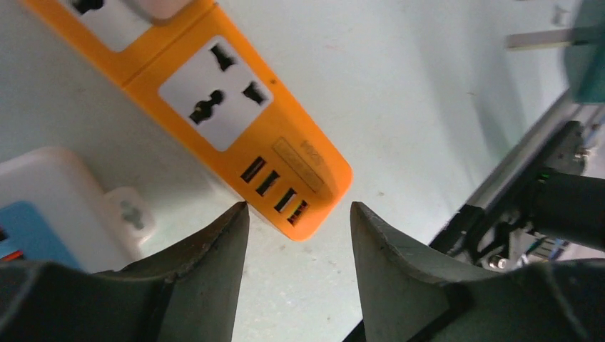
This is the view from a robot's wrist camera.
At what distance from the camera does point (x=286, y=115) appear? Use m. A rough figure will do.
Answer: 0.14 metres
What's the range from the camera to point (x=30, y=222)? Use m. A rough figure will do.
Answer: 0.10 metres
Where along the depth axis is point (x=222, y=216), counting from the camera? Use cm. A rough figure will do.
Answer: 12 centimetres
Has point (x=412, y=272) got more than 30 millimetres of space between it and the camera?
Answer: yes
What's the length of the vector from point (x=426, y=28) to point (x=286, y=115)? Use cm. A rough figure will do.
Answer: 14 centimetres
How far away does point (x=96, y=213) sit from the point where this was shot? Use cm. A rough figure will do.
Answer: 11 centimetres
